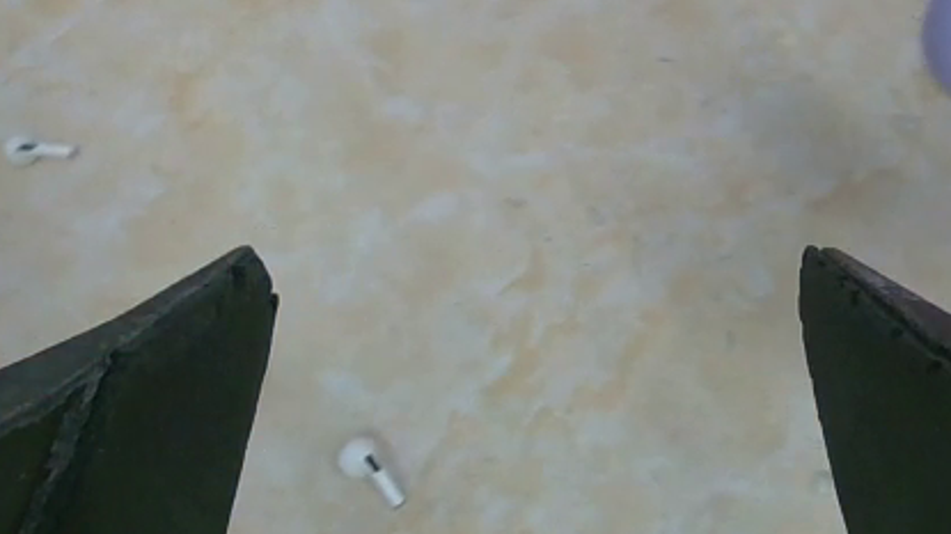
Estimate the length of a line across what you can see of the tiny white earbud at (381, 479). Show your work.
Real span ~ 3.3 cm
Edge pixels: (346, 444), (402, 501)
Span in pixels = sqrt((402 - 346)**2 + (501 - 444)**2) = 80 px
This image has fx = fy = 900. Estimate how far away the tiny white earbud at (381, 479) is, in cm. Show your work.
Distance from the camera = focal length * real span / span in pixels = 900 * 3.3 / 80 = 37.1 cm
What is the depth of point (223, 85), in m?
0.46
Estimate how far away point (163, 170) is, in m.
0.44
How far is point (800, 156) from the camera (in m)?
0.42
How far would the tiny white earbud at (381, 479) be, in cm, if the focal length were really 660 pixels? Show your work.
Distance from the camera = focal length * real span / span in pixels = 660 * 3.3 / 80 = 27.2 cm
